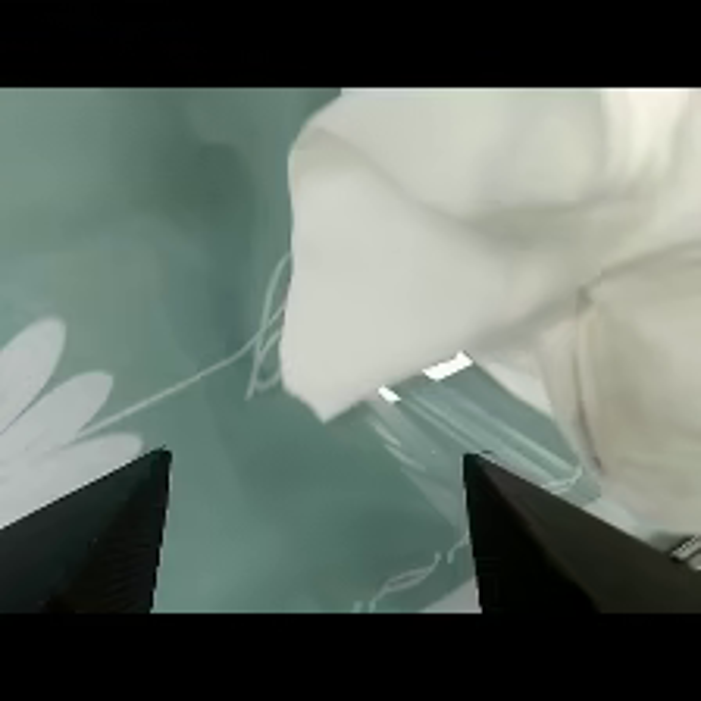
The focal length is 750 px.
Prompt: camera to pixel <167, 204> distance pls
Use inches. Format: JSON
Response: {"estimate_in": 7.8}

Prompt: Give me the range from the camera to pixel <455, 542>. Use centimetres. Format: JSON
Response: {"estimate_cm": 28.9}

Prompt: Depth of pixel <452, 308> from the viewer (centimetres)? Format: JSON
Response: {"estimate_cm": 25.2}

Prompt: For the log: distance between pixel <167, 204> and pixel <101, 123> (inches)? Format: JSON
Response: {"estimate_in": 1.0}

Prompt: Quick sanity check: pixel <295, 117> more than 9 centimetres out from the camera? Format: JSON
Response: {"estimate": true}

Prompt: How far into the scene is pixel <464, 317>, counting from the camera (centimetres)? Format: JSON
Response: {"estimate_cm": 25.6}

